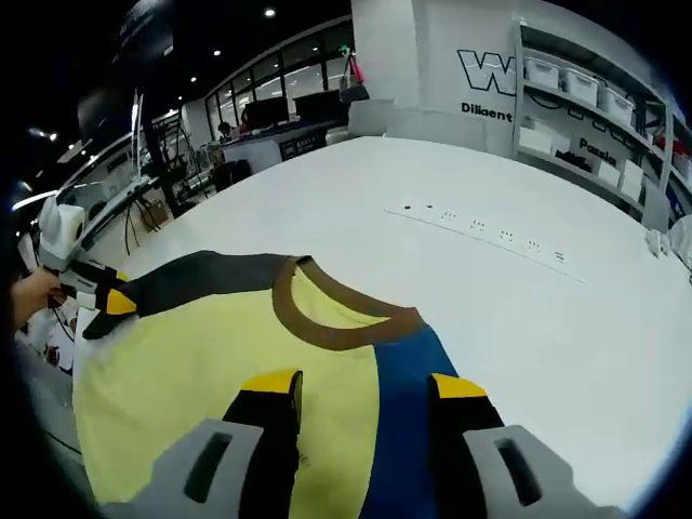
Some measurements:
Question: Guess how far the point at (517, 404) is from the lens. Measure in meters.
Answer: Depth: 0.122 meters.

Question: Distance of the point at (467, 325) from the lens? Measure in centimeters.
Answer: It's roughly 19.1 centimeters from the lens.

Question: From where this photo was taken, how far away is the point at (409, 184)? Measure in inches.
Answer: Somewhere near 16.8 inches.

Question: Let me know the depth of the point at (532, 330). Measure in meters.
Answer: Somewhere near 0.156 meters.

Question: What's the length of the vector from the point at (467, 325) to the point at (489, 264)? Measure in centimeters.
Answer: I'd say 8.2 centimeters.

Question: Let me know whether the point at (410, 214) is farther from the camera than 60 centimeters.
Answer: no

